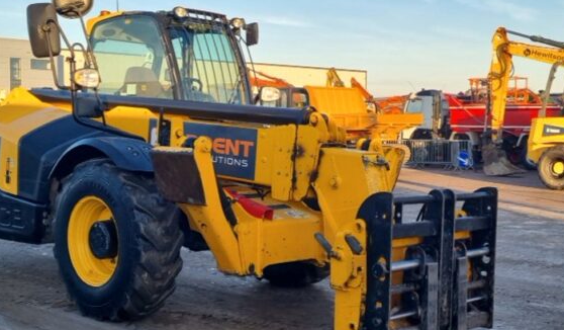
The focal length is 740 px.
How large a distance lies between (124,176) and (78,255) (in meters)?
0.78

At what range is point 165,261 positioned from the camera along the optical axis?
4865 mm

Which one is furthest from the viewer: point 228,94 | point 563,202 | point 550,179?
point 550,179

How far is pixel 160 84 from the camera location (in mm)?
6014

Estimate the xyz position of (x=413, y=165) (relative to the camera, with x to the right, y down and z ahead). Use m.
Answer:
(4.37, 0.02, 24.67)

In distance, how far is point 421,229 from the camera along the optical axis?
4.57m

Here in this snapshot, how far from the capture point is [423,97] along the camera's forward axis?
2758 centimetres

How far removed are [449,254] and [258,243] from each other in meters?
1.23

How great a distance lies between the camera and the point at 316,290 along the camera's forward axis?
6.42 metres

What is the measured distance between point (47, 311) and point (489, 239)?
3301mm

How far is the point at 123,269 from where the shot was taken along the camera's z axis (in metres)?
4.90

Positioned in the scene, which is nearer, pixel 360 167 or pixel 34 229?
pixel 360 167

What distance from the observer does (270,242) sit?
4938 mm

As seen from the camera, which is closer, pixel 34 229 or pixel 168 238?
pixel 168 238

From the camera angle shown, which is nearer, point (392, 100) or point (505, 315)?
point (505, 315)

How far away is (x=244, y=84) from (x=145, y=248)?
2245 millimetres

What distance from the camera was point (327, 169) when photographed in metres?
4.96

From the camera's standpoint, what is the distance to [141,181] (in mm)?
5106

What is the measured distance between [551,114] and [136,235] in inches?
771

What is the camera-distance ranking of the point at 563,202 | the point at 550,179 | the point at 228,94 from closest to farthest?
the point at 228,94, the point at 563,202, the point at 550,179

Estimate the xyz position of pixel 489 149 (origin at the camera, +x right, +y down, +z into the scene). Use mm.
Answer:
(6031, -456, 21663)

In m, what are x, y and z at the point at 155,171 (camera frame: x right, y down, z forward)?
(-0.84, 0.04, 4.90)

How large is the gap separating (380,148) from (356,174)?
523 millimetres
